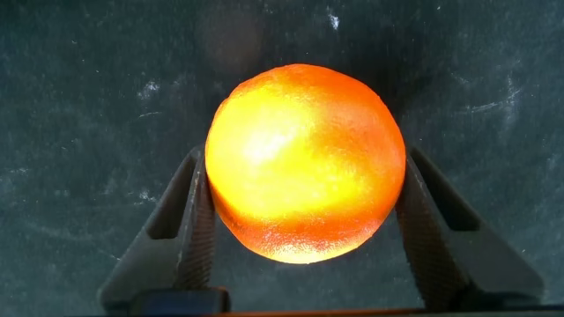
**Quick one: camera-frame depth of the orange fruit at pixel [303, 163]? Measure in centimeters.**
The camera is 8.1 centimeters from the orange fruit at pixel [303, 163].

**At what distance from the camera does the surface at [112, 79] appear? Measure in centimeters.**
Depth: 11.7 centimeters.

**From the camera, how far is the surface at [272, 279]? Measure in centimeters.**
17.5 centimeters or so.

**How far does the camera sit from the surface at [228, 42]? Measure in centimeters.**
Looks like 11.5 centimeters.

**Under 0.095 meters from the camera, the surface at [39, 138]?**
nope

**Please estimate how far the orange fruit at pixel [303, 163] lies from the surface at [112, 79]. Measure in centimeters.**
About 9.0 centimeters, straight-line.

